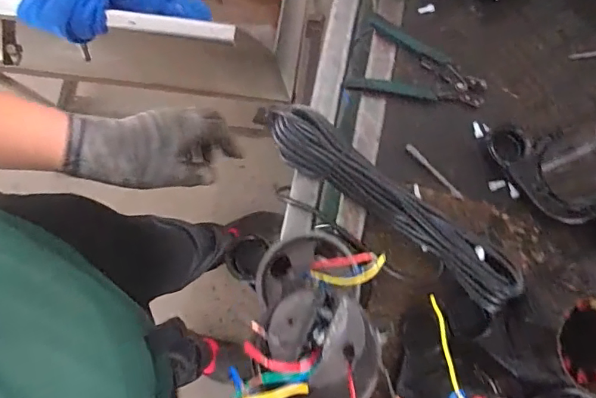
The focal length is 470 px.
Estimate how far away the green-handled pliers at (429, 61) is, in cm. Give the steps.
Opposite edges: (345, 85), (486, 89)
Actual size parallel to the image plane ~ 19.3 cm
Apparent size = sqrt((486 - 345)**2 + (89 - 85)**2) = 141 px
Distance = focal length * actual size / apparent size = 470 * 19.3 / 141 = 64.3 cm
